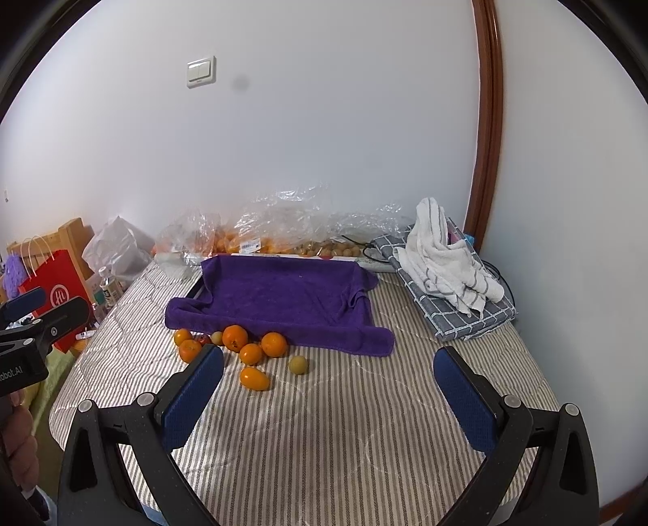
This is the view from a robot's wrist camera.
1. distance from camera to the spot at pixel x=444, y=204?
about 65.7cm
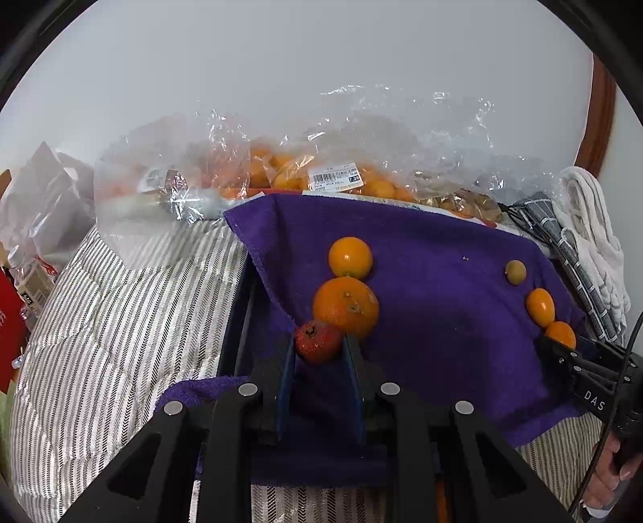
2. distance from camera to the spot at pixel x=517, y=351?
about 15.2cm
